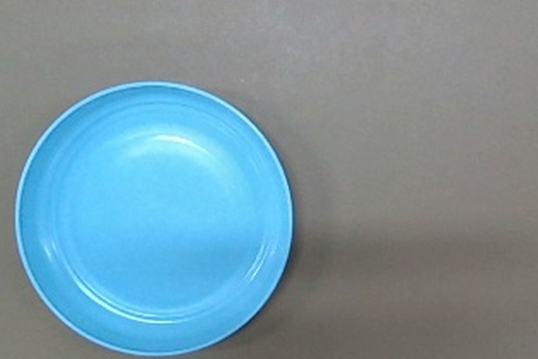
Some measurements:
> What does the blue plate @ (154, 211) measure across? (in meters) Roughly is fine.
About 0.20 meters
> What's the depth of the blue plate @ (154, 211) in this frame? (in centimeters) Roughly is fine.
About 49 centimeters
